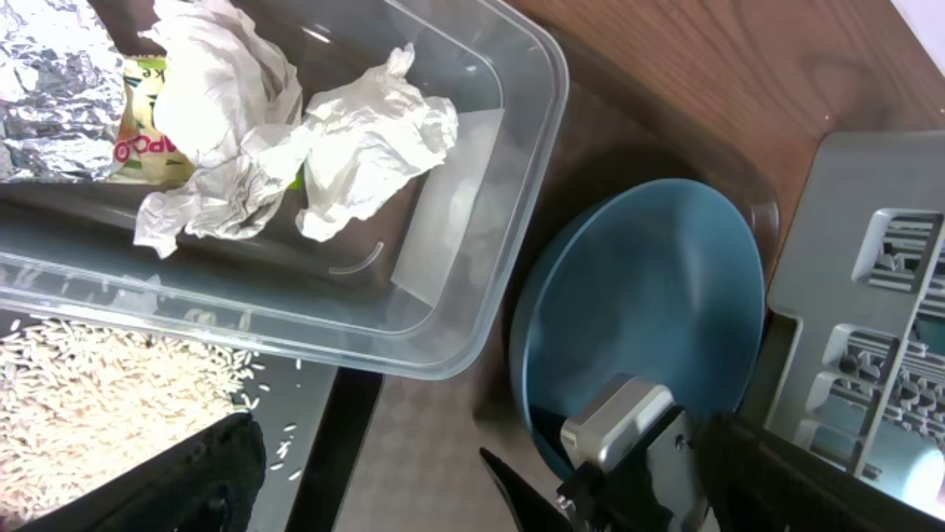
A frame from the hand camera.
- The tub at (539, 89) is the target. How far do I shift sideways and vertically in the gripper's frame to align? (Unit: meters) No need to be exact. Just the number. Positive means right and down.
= 0.02, -0.05
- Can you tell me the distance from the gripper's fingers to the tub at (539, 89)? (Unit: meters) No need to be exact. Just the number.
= 0.13
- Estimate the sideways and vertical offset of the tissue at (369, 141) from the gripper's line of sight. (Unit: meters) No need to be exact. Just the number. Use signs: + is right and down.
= -0.04, -0.03
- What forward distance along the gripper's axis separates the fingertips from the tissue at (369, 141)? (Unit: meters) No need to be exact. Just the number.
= 0.12
